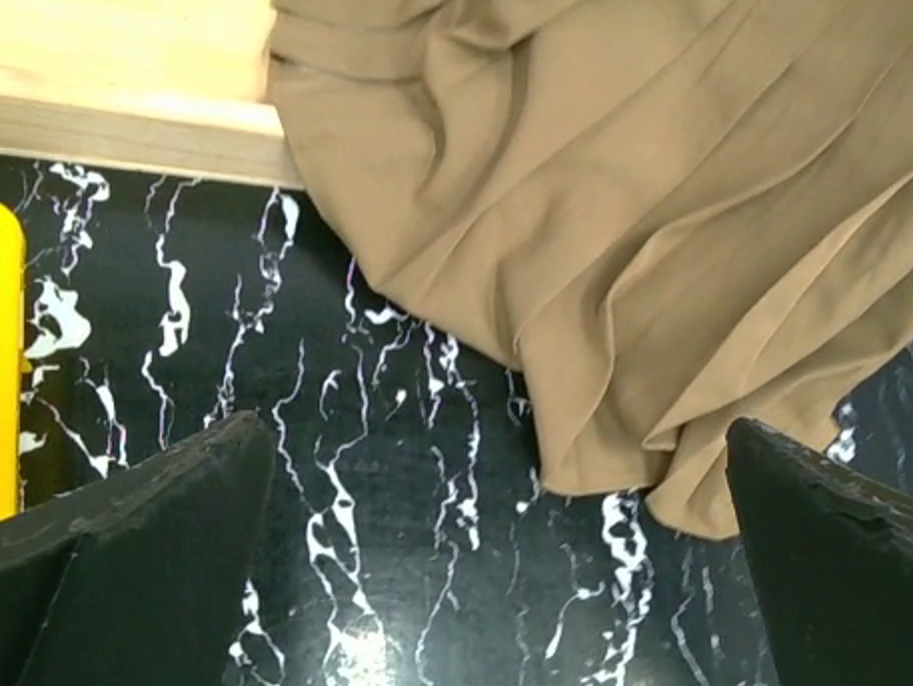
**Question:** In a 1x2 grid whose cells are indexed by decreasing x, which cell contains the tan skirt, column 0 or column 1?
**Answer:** Column 0

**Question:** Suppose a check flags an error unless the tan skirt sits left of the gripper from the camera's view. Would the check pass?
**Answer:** No

